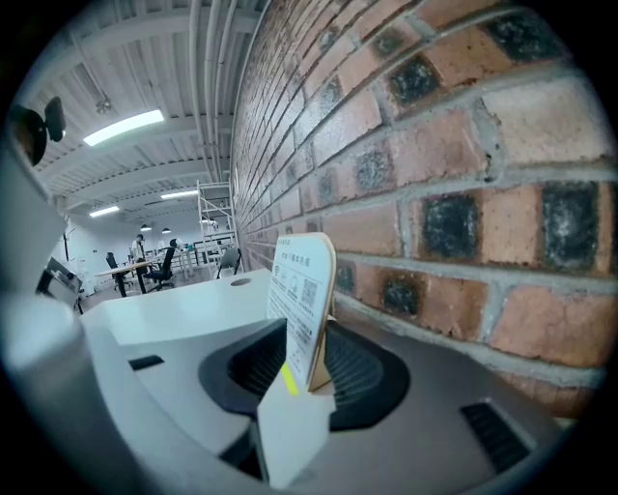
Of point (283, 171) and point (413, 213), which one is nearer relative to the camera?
point (413, 213)

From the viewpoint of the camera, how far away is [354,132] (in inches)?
5.16

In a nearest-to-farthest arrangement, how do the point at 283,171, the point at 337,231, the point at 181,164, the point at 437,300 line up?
1. the point at 437,300
2. the point at 337,231
3. the point at 283,171
4. the point at 181,164

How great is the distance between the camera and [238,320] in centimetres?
20.6

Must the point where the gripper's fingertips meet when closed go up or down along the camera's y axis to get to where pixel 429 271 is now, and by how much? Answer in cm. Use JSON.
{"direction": "up", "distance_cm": 3.3}

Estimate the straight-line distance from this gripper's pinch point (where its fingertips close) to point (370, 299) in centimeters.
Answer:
9.4

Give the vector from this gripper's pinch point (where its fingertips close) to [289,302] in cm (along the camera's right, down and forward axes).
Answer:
(-1.0, -0.2, 2.1)

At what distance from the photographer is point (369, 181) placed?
13.3 cm

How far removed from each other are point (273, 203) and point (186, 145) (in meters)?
3.73

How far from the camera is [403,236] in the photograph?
114mm

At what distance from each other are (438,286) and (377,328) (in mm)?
92

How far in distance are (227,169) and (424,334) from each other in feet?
14.45

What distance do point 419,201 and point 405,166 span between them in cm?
3.1

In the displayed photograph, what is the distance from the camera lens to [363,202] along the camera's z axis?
0.14 meters

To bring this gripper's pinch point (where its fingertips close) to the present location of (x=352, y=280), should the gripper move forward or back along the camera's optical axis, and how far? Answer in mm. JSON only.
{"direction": "forward", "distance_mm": 72}

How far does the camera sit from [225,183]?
259.3 cm

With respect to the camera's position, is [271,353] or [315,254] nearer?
[271,353]

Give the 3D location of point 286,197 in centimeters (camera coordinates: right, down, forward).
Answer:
(-4.9, -11.0, 32.0)

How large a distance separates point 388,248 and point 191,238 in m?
5.33

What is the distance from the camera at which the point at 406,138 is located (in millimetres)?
90

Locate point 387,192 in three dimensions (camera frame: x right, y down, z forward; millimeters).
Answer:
(72, -48, 118)

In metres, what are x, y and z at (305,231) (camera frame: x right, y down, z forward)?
(-0.004, -0.027, 0.268)

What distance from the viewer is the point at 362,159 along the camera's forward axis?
13.3 centimetres

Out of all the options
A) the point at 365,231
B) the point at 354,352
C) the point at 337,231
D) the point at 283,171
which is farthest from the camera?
the point at 283,171

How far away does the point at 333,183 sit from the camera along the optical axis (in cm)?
17.9

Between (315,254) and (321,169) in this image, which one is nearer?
(315,254)

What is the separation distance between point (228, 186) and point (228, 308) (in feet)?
10.14
